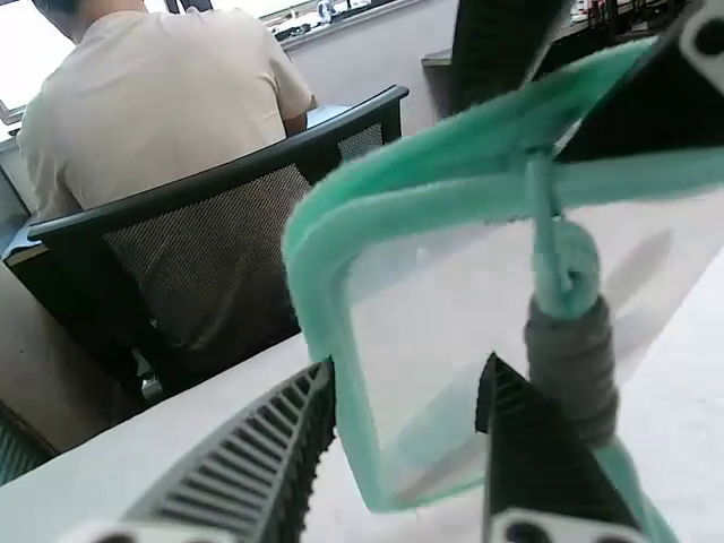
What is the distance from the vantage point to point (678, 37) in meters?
0.094

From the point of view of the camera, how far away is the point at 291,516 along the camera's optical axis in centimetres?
9.2

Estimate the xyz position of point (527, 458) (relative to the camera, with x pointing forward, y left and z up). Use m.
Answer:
(0.082, -0.028, -0.031)

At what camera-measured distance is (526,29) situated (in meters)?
0.120

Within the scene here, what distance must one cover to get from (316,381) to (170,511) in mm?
44

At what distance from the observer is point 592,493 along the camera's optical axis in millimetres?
75

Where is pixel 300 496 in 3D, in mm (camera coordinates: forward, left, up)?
(96, 9, -43)

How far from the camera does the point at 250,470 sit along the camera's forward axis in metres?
0.092

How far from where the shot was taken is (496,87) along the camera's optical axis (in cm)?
12.8

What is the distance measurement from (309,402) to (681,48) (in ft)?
0.326

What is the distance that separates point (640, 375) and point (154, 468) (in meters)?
0.347

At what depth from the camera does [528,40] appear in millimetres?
121

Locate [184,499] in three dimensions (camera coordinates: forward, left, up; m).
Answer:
(0.084, 0.027, -0.038)

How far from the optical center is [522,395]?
101 mm

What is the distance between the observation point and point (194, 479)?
3.48 inches
